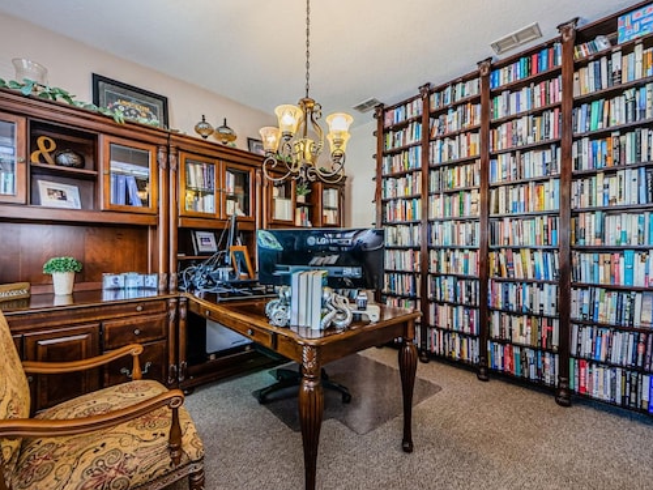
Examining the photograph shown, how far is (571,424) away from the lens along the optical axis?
2162 mm

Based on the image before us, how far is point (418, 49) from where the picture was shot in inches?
105

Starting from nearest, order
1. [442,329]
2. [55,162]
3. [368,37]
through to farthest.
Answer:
[55,162]
[368,37]
[442,329]

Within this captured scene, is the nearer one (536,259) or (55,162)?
(55,162)

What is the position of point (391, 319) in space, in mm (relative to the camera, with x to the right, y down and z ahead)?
(323, 388, 1615)

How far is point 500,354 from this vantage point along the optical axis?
2808 millimetres

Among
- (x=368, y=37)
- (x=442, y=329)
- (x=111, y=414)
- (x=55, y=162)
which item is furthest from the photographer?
(x=442, y=329)

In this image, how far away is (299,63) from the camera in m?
2.78

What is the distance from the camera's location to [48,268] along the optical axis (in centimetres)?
193

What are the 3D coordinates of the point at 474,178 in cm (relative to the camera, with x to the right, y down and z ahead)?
(138, -63, 302)

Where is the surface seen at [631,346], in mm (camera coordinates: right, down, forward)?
(2060, 698, 2260)

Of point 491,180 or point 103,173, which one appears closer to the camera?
point 103,173

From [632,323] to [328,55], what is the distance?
3.05 m

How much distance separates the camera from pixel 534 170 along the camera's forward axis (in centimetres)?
269

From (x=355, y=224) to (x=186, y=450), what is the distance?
11.9ft

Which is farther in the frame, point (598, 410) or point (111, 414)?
point (598, 410)

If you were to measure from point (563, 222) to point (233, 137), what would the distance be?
2.89 m

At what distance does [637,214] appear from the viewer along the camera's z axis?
2.26 m

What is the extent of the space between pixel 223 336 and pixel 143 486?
5.26 ft

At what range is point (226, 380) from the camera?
2.57 m

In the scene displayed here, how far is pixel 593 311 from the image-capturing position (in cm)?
241

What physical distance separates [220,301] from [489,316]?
2.37 meters

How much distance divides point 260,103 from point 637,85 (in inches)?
126
